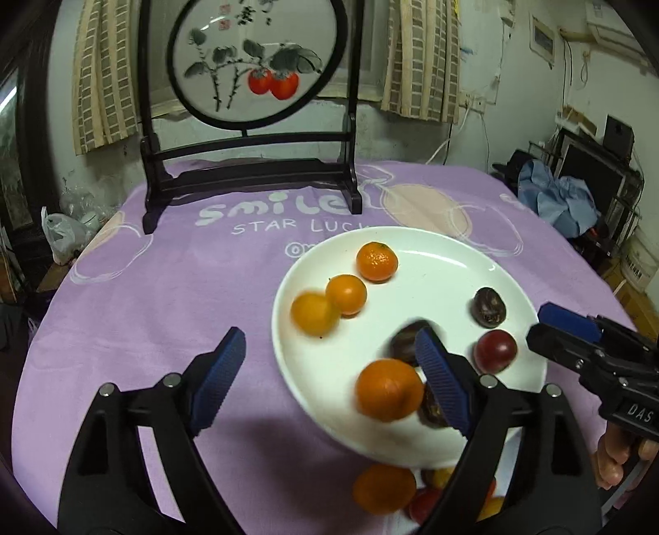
Q1. From the bigger orange near <389, 389>, how far is the dark wooden screen near <251, 82>, in cm? Roughly is fine.
A1. 40 cm

Q2. which is nearer, the dark wooden screen near <251, 82> or the purple cloth near <165, 288>
A2. The purple cloth

Q3. If I'm looking through this camera, how far away is the white plate near <433, 247>, in cm? Roughly is fine.
A3. 29 cm

Q4. How far back from the lens is the dark brown fruit near <489, 308>, in cm? Roughly is fine.
A4. 21 cm

Q5. Tell me: the mandarin near <377, 261> or the bigger orange near <389, 389>, which is nearer the camera?
A5. The bigger orange

Q6. If you measured from the camera, would point <348, 319> or the red-purple fruit near <495, 351> be closer?
A6. The red-purple fruit near <495, 351>

Q7. Camera distance of point <353, 378>, in cm? Roughly is fine.
A7. 18 cm

Q8. How far back from the lens is point <144, 109>, in cm? Roughly is fine.
A8. 27 cm

